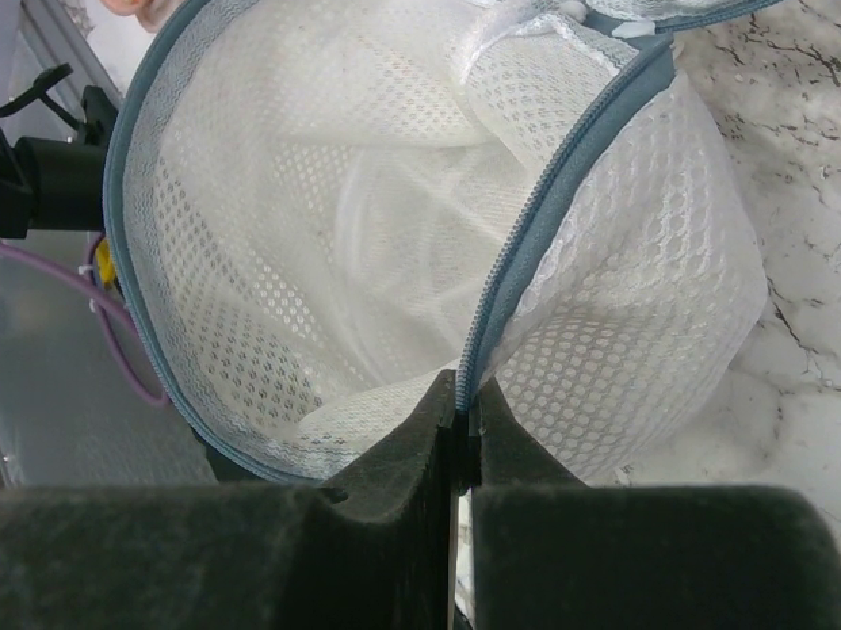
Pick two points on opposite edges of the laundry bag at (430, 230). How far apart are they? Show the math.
Actual size ≈ 17.9 cm
Edge pixels: (107, 230), (752, 230)
Size in the image = 752 - 107 = 645 px
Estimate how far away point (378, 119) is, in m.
0.204
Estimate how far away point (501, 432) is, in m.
0.100
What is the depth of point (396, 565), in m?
0.050
